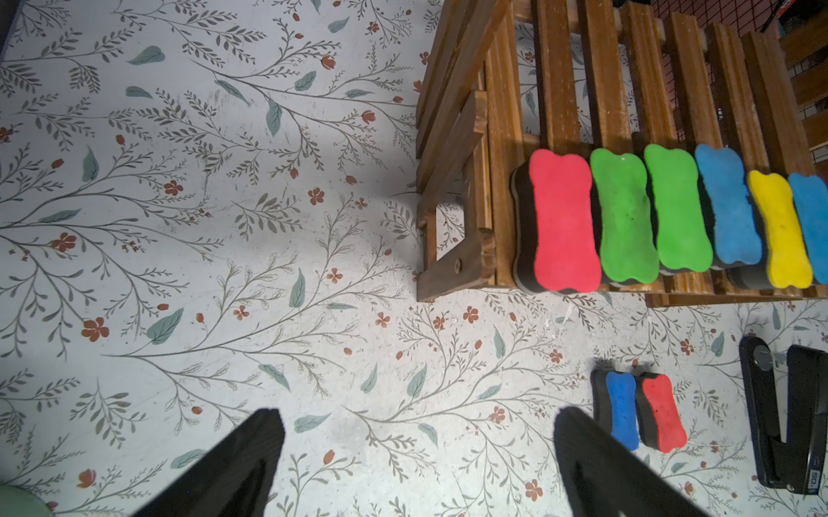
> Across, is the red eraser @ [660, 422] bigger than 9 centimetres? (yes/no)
no
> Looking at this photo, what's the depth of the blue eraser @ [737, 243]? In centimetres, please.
16.8 centimetres
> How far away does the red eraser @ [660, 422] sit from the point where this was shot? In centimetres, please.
29.9 centimetres
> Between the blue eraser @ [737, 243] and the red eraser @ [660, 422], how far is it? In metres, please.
0.223 metres
